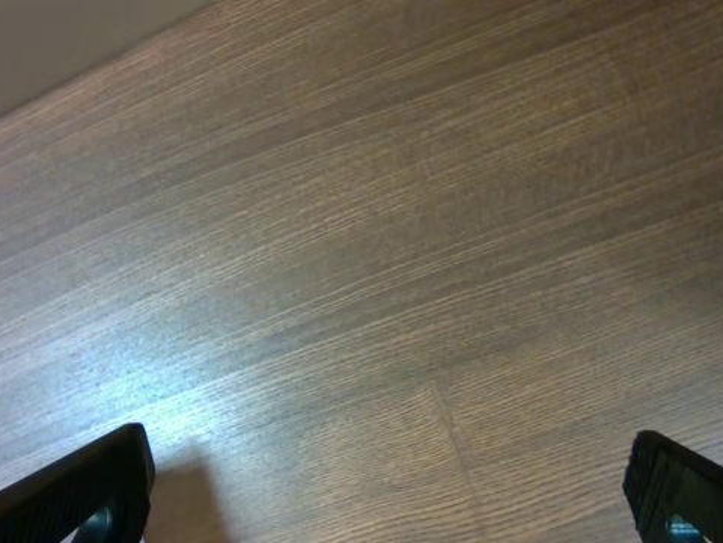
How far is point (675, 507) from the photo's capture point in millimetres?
76

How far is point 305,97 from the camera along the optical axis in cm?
32.0

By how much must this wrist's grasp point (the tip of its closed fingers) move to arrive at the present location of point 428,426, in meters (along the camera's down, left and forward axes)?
(0.057, -0.033, 0.192)

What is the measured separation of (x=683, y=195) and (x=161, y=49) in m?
0.349

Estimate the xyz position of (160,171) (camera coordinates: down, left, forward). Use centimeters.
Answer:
(-6.8, 13.5, 33.9)

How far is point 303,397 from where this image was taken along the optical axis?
305mm

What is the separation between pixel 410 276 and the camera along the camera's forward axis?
11.64 inches

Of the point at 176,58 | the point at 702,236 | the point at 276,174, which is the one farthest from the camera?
the point at 176,58

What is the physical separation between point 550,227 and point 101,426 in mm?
315

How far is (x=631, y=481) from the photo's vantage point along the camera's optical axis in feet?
0.297

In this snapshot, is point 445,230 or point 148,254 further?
point 148,254

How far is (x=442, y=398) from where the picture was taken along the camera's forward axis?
28.6 centimetres

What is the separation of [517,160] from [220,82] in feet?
0.665

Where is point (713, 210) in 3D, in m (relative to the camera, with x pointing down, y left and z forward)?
(-0.034, -0.199, 0.260)

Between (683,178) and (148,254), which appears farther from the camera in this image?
(148,254)

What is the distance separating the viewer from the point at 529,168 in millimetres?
284

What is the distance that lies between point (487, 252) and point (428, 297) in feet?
0.145

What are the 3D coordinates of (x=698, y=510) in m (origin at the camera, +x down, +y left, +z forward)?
(0.036, -0.051, 0.070)

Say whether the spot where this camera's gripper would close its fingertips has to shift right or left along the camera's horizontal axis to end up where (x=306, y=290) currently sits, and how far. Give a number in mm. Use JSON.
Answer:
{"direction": "left", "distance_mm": 41}

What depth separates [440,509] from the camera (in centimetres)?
28.2

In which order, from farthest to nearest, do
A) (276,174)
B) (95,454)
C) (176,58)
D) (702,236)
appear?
(176,58)
(276,174)
(702,236)
(95,454)

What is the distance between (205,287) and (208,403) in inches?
2.92

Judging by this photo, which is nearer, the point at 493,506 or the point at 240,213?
the point at 493,506

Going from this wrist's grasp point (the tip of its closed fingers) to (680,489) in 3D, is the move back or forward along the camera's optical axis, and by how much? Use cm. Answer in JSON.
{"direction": "back", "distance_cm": 2.0}

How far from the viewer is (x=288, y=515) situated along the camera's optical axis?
30.2cm

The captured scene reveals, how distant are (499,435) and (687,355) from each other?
0.114 meters

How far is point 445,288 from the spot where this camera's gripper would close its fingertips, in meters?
0.202
